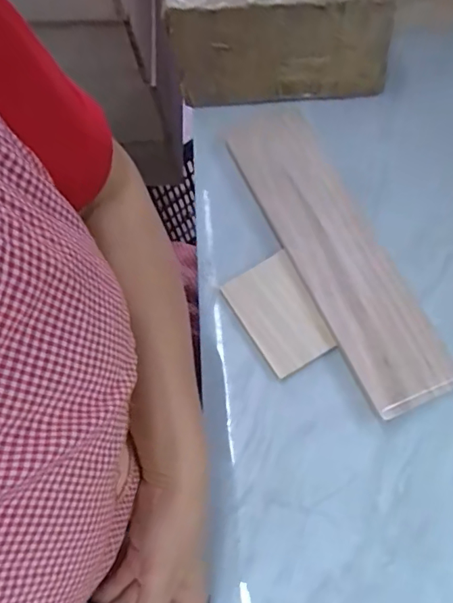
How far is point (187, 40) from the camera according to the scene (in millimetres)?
557

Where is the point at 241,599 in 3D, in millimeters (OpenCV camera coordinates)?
(11, 242, 370)

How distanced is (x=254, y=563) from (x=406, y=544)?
5.08 inches

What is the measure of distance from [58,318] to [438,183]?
44.1 centimetres

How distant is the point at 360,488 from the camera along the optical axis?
1.297 ft

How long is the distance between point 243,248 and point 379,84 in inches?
8.99

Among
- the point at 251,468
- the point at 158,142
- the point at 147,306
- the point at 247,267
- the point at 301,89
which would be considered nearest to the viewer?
the point at 147,306

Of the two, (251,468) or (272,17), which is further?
(272,17)

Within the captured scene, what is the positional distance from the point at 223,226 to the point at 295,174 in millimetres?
88

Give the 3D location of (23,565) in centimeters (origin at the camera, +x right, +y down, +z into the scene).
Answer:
(-9.4, 12.4, 22.8)

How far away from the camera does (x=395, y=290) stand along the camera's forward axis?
467 mm

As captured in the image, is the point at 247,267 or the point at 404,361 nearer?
the point at 404,361

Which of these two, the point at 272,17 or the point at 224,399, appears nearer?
the point at 224,399

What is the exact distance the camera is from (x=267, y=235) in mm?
513

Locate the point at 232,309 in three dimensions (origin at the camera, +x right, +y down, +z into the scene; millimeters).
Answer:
(8, 11, 482)

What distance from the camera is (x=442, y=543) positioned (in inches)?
14.50

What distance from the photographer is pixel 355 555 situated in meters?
0.374

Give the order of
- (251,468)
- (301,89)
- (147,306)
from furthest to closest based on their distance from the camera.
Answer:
(301,89) → (251,468) → (147,306)

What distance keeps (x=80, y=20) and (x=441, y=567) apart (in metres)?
0.673

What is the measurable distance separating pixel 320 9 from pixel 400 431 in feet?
1.248

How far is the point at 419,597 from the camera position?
13.79 inches

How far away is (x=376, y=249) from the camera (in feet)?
1.621

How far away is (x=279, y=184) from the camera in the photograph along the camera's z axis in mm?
522
